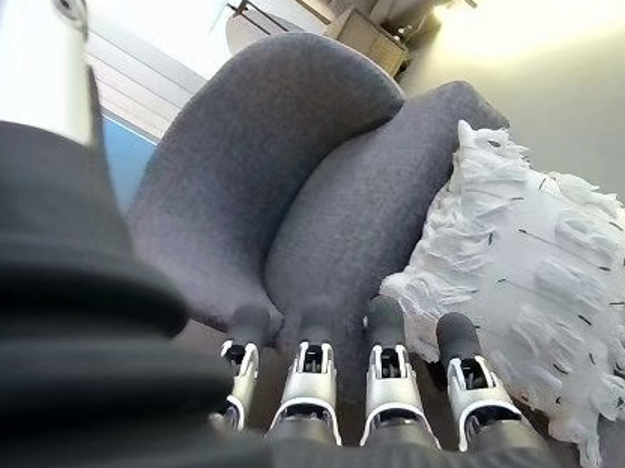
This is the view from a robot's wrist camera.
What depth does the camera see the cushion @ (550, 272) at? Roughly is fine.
64 cm
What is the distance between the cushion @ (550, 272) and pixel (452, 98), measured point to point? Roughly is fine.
36 cm
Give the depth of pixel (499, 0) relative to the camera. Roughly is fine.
158 cm
